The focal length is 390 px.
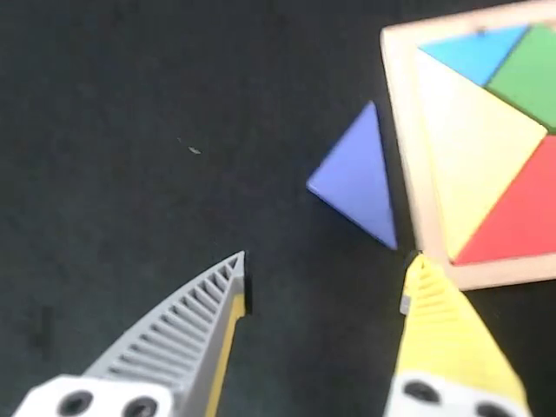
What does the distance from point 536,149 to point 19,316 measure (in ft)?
0.79

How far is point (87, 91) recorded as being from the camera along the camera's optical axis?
196 mm

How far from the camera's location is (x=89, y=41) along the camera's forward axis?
0.20 meters

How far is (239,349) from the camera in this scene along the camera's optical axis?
0.569 ft

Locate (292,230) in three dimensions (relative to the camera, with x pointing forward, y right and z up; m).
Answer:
(0.177, 0.011, -0.012)

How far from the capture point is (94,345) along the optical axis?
180mm

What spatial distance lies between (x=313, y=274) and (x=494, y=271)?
0.241 feet

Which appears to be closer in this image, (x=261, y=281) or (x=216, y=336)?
(x=216, y=336)

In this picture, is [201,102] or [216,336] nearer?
[216,336]

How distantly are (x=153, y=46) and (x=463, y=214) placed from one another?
0.16 metres

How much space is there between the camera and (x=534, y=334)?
16.3cm

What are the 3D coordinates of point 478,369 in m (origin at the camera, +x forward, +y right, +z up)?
(0.082, 0.044, -0.035)

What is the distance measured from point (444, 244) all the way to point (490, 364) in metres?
0.09

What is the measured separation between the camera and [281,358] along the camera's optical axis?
171 millimetres

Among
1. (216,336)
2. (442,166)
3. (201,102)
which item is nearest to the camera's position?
(216,336)

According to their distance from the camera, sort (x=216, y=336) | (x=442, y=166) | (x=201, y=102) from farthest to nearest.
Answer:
(x=201, y=102), (x=442, y=166), (x=216, y=336)

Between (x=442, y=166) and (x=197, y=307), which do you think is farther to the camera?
(x=442, y=166)

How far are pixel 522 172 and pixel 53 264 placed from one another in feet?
0.70

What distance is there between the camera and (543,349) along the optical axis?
0.532 ft

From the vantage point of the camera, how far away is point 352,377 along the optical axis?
0.551 feet

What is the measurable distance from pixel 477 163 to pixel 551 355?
0.08 meters

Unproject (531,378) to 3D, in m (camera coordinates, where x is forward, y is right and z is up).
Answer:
(0.161, 0.108, -0.072)

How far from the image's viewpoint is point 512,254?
0.16 metres
